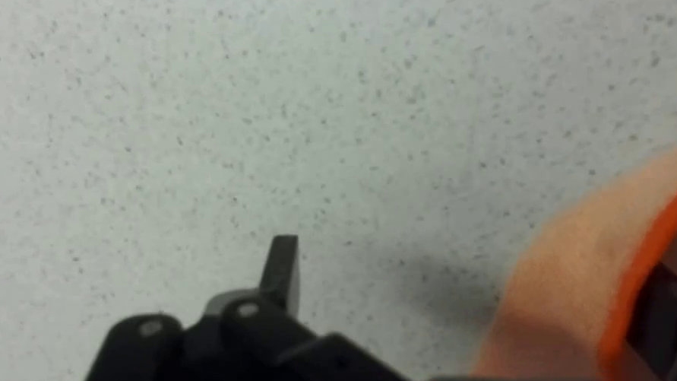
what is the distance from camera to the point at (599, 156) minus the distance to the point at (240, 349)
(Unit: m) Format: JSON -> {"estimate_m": 0.068}
